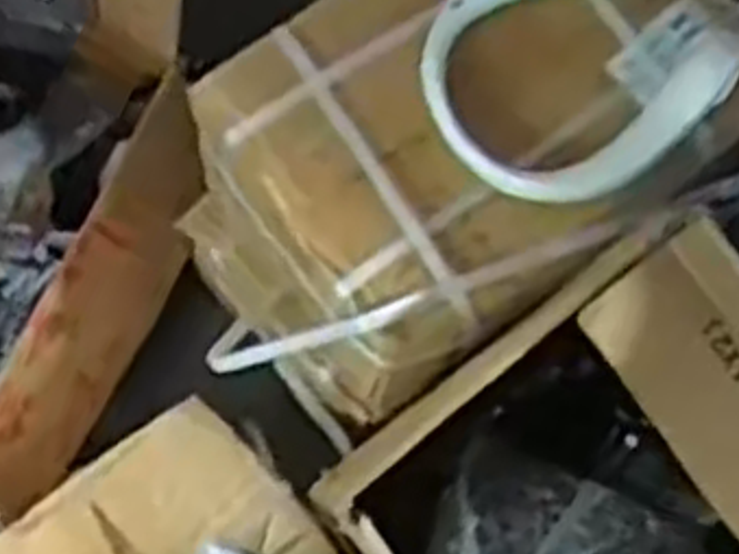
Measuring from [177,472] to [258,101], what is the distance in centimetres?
27.6

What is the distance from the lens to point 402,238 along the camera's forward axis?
2.886 ft

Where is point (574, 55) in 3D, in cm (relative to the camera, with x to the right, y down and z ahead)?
(13.5, -14.5, 91.2)

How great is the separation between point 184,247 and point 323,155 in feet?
0.822

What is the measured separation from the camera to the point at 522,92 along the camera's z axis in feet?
2.965

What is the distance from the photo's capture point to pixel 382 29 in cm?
89.5

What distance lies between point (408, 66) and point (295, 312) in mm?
209

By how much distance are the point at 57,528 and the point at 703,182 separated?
51.8 centimetres

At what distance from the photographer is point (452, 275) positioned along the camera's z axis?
877mm

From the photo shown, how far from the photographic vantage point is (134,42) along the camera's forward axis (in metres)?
1.041

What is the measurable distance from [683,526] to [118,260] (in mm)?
477

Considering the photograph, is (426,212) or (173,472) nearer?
(426,212)

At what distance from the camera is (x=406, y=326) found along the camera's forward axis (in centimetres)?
85.7

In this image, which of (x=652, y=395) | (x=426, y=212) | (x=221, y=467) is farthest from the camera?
(x=221, y=467)

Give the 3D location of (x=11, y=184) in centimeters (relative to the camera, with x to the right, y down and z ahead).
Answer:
(-30.0, -7.7, 116.4)

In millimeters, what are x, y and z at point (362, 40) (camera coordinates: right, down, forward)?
(-4, -152, 892)

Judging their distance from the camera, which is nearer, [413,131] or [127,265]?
[413,131]

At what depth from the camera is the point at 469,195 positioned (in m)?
0.889

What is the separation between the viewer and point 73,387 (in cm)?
105.6

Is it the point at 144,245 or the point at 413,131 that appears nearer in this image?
the point at 413,131

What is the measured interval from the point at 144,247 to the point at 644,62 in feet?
1.337

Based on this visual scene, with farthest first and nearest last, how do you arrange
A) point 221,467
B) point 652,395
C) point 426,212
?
1. point 221,467
2. point 426,212
3. point 652,395

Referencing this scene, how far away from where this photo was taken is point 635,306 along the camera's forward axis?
0.780 m
